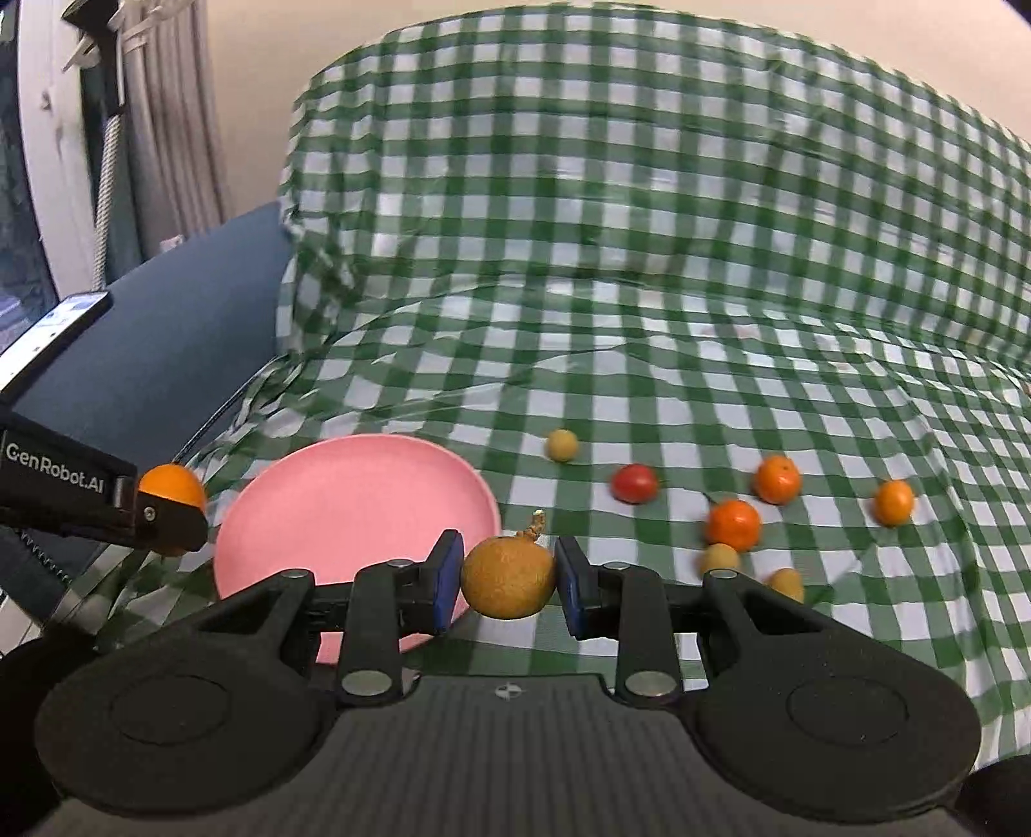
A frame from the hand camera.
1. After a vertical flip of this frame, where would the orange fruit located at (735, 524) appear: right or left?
right
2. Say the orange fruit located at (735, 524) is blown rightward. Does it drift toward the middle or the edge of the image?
the edge
